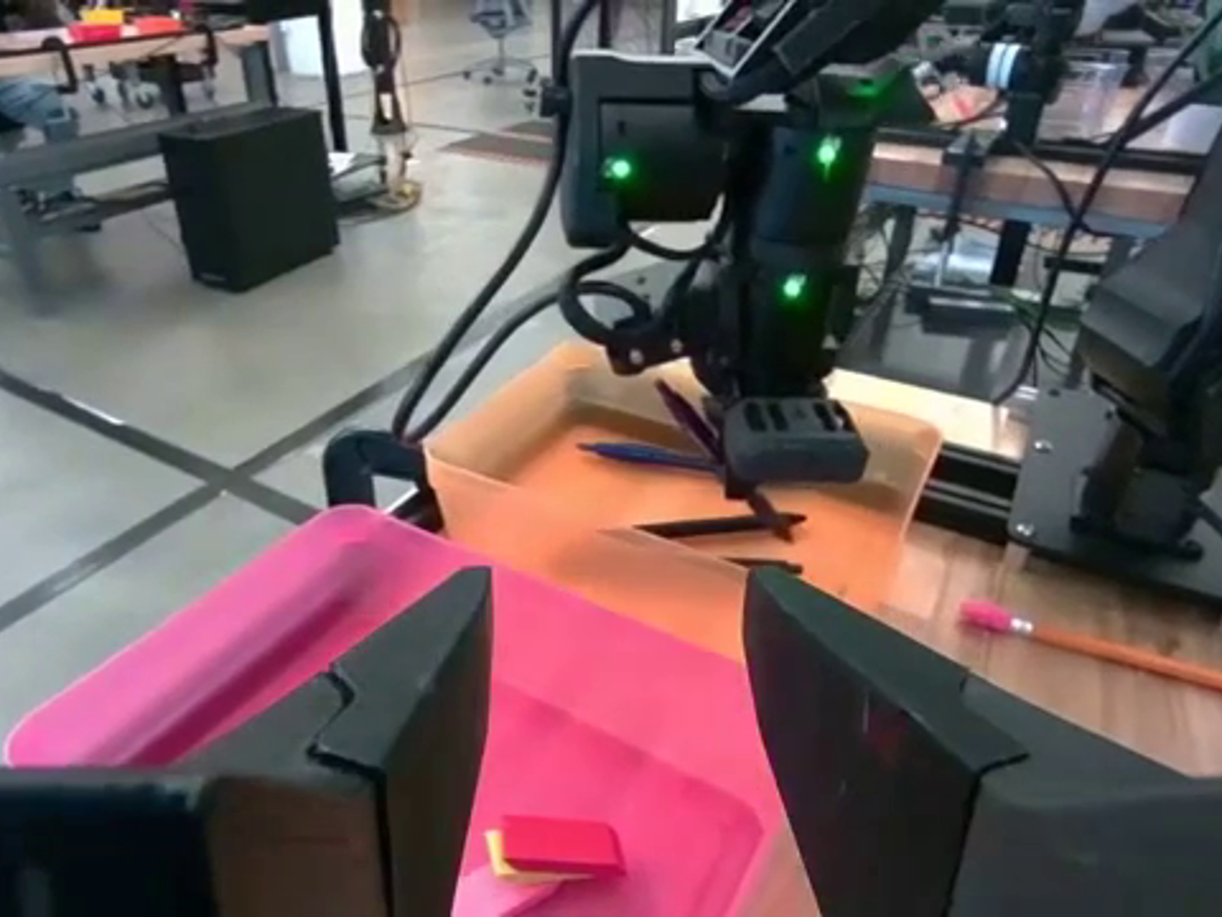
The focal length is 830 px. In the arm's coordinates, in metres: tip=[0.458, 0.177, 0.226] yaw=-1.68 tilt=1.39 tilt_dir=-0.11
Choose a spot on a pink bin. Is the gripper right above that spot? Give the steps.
Pink bin: pixel (248, 676)
Going straight down, the gripper lands: below the picture
Offset right in the picture ~ -0.165 m
Offset up in the picture ~ 0.209 m
Picture right, in the arm's axes = (cos(yaw), sin(yaw)) = (cos(-1.68), sin(-1.68)) = (-0.109, -0.994)
Picture up, in the arm's axes = (-sin(yaw), cos(yaw)) = (0.994, -0.109)
Move = offset right * picture right + offset up * picture up = -0.165 * (-0.109, -0.994) + 0.209 * (0.994, -0.109) = (0.226, 0.141) m
Target = tip + move = (0.458, 0.177) + (0.226, 0.141) = (0.684, 0.318) m
Distance to move = sqrt(0.226**2 + 0.141**2) = 0.266 m
Lined up (within 0.02 m)? 0.266 >= 0.02, so no
